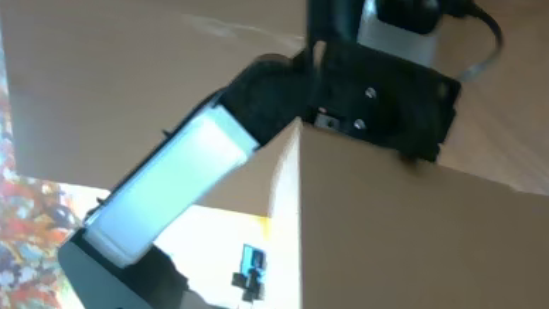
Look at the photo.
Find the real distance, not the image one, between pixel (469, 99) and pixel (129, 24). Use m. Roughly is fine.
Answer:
0.64 meters.
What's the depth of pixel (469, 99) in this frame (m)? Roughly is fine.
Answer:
0.56 meters.
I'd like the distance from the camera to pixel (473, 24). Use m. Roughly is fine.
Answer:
0.58 meters.
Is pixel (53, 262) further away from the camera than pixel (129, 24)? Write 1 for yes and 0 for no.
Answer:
1
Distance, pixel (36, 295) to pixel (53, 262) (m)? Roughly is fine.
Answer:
0.29 meters.
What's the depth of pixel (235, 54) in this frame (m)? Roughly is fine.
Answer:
0.91 meters.
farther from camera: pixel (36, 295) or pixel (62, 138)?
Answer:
Pixel (36, 295).
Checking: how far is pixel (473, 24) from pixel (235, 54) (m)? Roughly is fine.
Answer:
0.47 meters.
